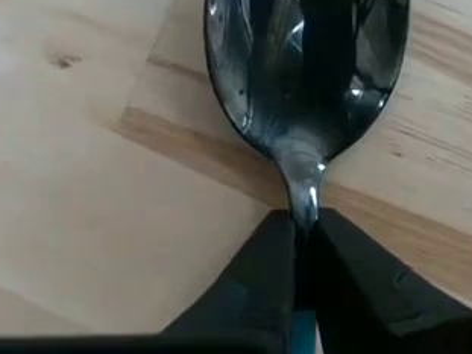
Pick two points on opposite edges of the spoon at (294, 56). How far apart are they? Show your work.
Physical size ≈ 3.8 cm
Edges: (207, 56), (402, 56)
Apparent size = 402 - 207 = 195 px
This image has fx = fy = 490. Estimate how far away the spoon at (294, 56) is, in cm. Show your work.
Depth = focal length × physical size / apparent size = 490 × 3.8 / 195 = 9.5 cm
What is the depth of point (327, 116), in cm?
9.7
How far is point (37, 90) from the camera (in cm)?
10.6
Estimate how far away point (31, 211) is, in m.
0.108
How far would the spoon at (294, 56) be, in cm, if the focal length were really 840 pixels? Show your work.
Depth = focal length × physical size / apparent size = 840 × 3.8 / 195 = 16.4 cm
